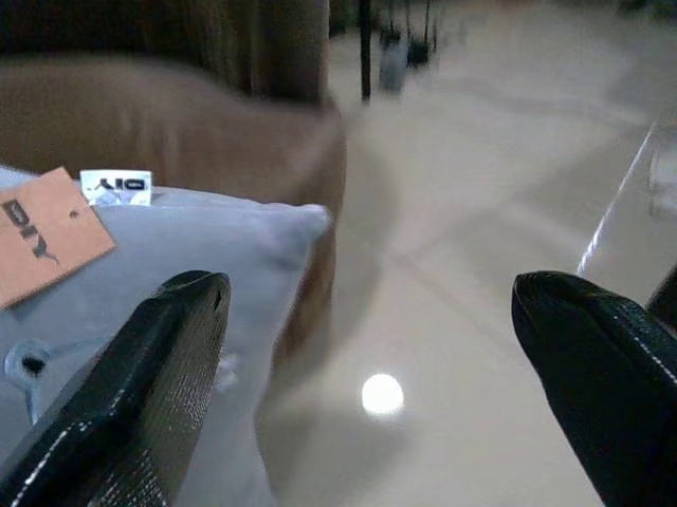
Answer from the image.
The distance from the camera to the spot at pixel (225, 320) is 0.11 metres.
The distance from the camera to the spot at pixel (471, 314) is 0.72 metres.
The distance from the camera to the spot at pixel (52, 208) is 0.20 metres.
The distance from the camera to the spot at pixel (560, 324) is 0.08 metres.
The distance from the camera to the spot at pixel (557, 385) is 0.09 metres.
The distance from the camera to the spot at pixel (575, 373) is 0.08 metres.
The estimated depth of the spot at pixel (104, 226) from the camera is 0.21 metres.
The spot at pixel (104, 226) lies at a distance from the spot at pixel (471, 314) of about 0.63 metres.
